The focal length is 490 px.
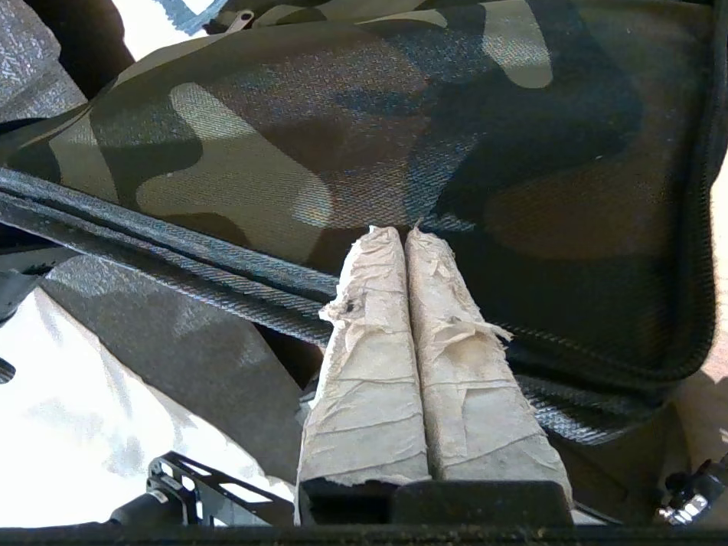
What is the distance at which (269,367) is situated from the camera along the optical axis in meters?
1.034

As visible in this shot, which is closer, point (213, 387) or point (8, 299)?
point (8, 299)

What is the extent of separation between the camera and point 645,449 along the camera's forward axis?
0.541 m

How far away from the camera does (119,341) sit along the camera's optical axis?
2.491 feet

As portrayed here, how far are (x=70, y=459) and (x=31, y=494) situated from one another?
6.3 cm

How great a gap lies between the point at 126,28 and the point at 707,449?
96.4cm

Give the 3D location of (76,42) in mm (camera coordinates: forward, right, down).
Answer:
(676, -401, -321)

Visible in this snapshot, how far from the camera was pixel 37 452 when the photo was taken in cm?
68.1

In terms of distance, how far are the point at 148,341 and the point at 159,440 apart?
0.521 feet

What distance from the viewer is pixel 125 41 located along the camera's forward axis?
69.5cm

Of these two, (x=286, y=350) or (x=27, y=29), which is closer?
(x=27, y=29)

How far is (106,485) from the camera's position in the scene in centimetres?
73.3

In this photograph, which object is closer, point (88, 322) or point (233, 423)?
point (88, 322)

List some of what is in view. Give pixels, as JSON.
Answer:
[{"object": "camouflage fabric", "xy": [295, 135]}]

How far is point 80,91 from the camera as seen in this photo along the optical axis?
0.665 m

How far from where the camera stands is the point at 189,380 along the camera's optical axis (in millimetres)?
869

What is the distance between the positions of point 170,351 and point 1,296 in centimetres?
60.1

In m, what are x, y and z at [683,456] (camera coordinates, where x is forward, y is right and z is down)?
(0.590, 0.386, 0.221)
